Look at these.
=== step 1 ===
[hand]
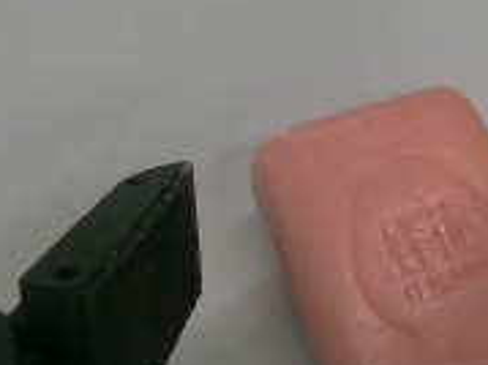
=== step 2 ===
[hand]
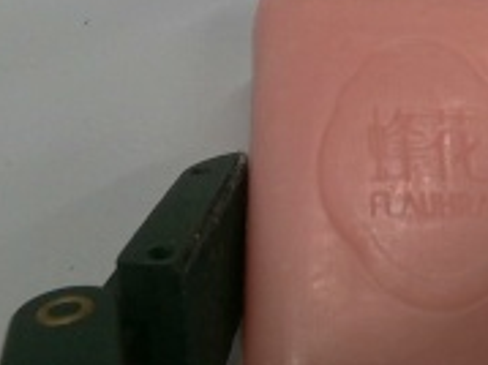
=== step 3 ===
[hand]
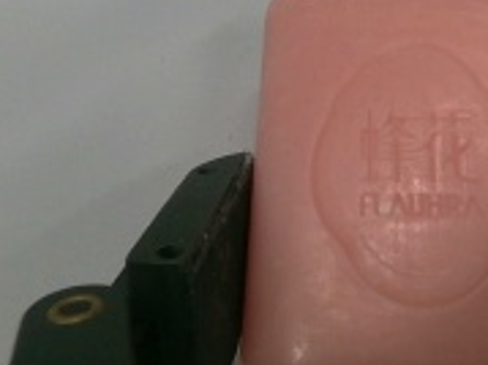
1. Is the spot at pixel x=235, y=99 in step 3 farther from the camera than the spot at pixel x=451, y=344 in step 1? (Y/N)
Y.
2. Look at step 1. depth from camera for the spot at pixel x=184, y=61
0.174 m.
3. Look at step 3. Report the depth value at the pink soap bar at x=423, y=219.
0.075 m.
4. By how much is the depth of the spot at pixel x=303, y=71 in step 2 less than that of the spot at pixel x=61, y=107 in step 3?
0.048 m.
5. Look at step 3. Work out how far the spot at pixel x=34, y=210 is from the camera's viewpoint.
0.124 m.
